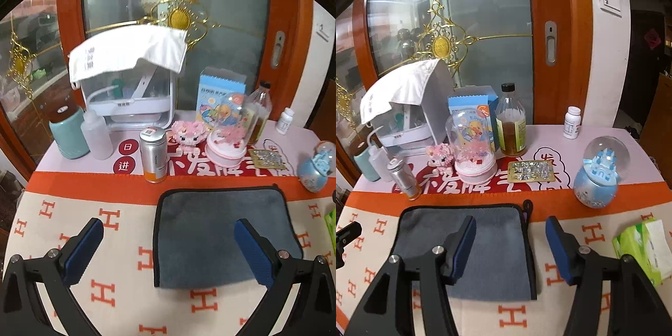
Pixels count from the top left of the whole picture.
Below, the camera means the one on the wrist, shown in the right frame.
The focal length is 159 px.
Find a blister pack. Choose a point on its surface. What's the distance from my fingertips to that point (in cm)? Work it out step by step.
Where the fingertips would meet: at (512, 221), depth ≈ 12.9 cm
Blister pack: at (530, 170), depth ≈ 39.6 cm
Ahead = object depth - fingertip depth = 39.6 - 12.9 = 26.7 cm
Right of the fingertips ≈ 5.0 cm
Down from the fingertips ≈ -5.4 cm
Total distance = sqrt(ahead^2 + right^2 + down^2) = sqrt(26.7^2 + 5.0^2 + (-5.4)^2) = 27.7 cm
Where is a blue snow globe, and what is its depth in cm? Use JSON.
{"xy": [598, 178], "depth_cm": 27.5}
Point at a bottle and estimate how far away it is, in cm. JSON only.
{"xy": [510, 124], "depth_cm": 36.1}
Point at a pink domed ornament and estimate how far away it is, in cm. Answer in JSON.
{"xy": [475, 155], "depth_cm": 36.4}
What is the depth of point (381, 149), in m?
0.363
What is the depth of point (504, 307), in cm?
20.2
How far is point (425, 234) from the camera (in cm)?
28.4
